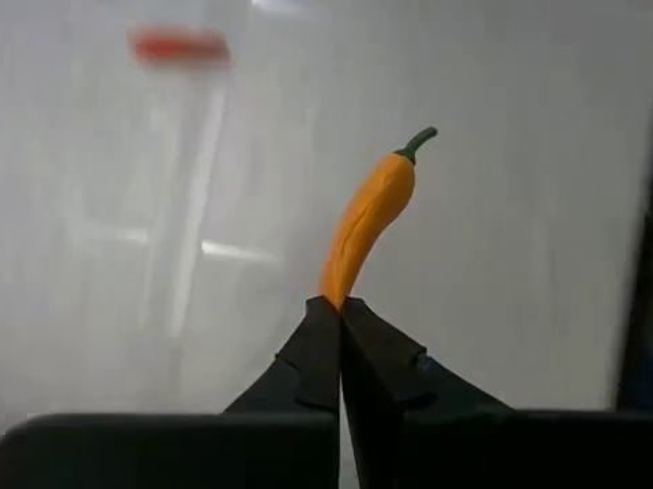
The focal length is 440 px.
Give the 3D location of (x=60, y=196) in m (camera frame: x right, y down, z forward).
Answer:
(-0.165, -0.030, 0.260)

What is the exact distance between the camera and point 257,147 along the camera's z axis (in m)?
0.269

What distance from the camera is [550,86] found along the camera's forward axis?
11.07 inches

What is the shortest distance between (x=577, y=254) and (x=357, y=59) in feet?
0.589

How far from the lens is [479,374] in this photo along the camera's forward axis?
27.2 centimetres

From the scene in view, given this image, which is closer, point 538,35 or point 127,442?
point 127,442

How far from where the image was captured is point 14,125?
25.9 centimetres

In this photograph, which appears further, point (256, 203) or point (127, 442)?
point (256, 203)

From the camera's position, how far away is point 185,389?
261 millimetres

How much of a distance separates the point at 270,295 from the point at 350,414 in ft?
0.602

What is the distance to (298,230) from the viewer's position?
0.269 m

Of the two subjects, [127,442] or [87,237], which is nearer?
[127,442]

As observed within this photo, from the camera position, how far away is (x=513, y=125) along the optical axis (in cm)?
27.9

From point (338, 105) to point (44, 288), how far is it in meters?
0.213

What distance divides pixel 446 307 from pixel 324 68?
0.164m

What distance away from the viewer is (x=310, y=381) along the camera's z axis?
65mm

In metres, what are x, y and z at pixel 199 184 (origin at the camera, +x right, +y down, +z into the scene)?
(-0.078, -0.037, 0.266)

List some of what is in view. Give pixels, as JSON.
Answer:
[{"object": "orange chili", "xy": [369, 224]}]
